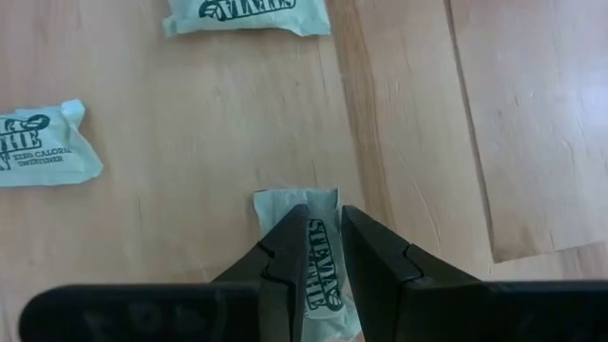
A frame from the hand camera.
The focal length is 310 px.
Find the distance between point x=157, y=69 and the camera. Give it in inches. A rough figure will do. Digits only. 4
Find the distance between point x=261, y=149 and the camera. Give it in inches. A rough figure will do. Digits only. 4
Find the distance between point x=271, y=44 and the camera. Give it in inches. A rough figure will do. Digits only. 4
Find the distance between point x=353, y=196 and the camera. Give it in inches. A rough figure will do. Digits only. 4
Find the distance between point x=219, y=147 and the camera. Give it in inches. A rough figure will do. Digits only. 4
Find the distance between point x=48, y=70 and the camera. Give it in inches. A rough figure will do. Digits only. 4
